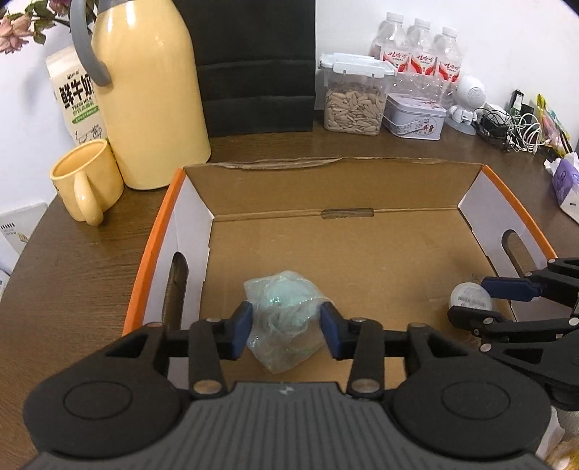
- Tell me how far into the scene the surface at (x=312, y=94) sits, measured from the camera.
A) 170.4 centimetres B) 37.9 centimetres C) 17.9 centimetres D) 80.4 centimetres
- B
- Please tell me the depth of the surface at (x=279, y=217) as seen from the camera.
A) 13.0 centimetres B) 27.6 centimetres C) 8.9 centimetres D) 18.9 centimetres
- B
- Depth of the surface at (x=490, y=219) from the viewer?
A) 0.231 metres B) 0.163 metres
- A
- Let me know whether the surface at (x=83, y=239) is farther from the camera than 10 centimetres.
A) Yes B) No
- A
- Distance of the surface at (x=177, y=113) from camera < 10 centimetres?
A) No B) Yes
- A
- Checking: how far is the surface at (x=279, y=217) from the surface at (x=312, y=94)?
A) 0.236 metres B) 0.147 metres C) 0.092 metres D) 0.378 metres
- A
